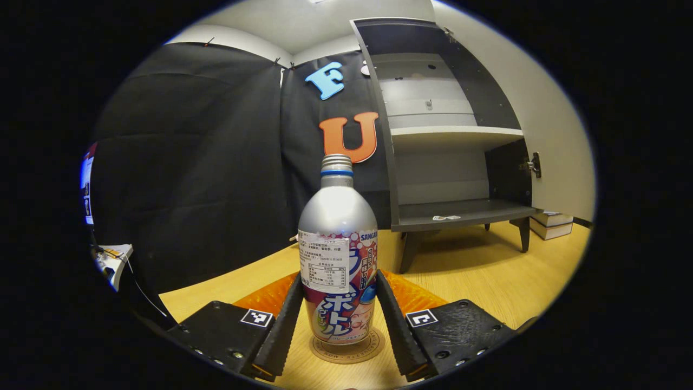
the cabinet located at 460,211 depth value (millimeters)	325
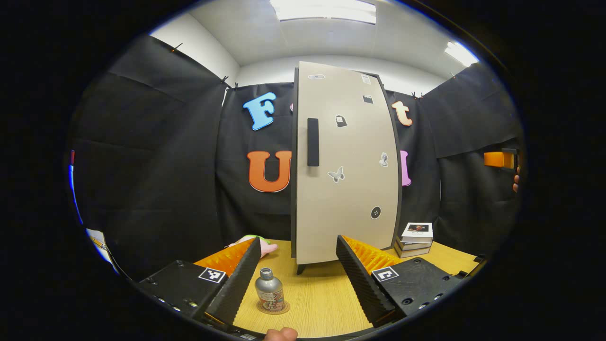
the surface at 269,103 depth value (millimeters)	1026
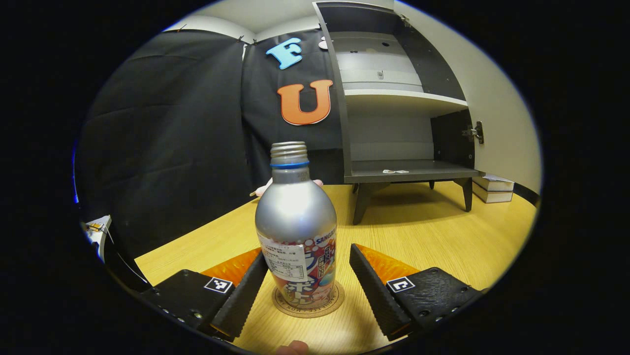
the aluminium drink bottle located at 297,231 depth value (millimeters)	89
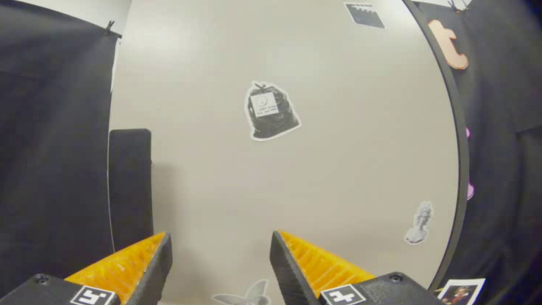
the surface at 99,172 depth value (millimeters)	716
